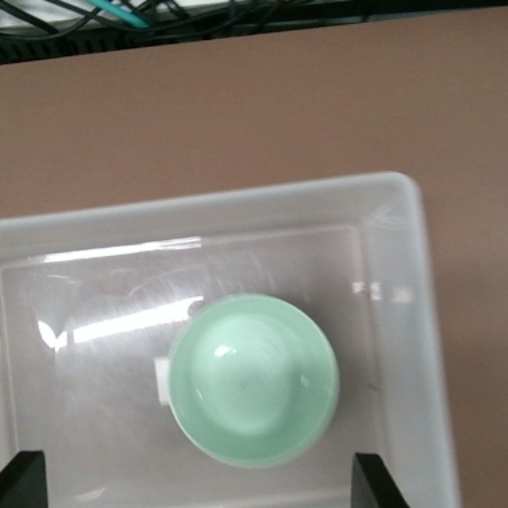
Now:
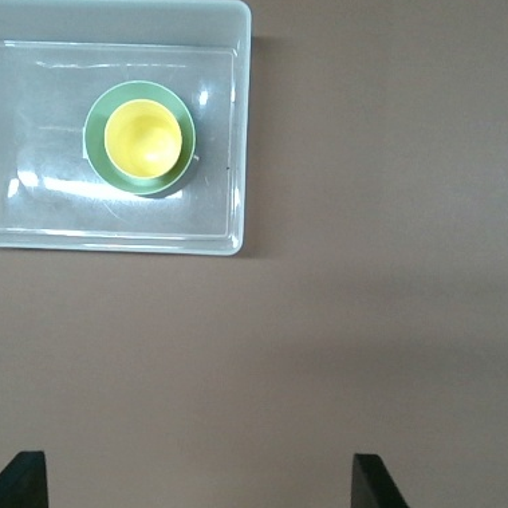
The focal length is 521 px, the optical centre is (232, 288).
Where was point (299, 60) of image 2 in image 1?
[447, 220]
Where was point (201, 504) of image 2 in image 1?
out of view
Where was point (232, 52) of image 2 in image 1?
[354, 226]
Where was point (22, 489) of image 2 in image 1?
on the gripper
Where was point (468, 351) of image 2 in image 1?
out of view
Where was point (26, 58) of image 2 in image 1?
[62, 274]
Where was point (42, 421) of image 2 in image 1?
out of view
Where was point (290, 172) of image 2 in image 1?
[462, 377]
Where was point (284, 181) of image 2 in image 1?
[456, 391]
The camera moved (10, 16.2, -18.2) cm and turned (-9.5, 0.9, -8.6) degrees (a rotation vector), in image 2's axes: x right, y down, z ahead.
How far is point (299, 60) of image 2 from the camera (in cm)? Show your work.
Same point in image 1: (447, 220)
Lens distortion: small
Without the rotation = (447, 220) rotated by (9.5, -0.9, 8.6) degrees = (458, 164)
Shift in x = 458 - 299 = 159 px
Pixels from centre = 458 - 232 = 226 px
Depth = (focal length · move right - pixels from centre · move ahead) / shift = (521 · 10 - 226 · (-18.2)) / 159 = (5210 - (-4113.2)) / 159 = 9323.2 / 159 = 58.6 cm
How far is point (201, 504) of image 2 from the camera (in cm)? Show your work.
Same point in image 1: out of view, so can't triangulate
Depth ≈ 64.7 cm
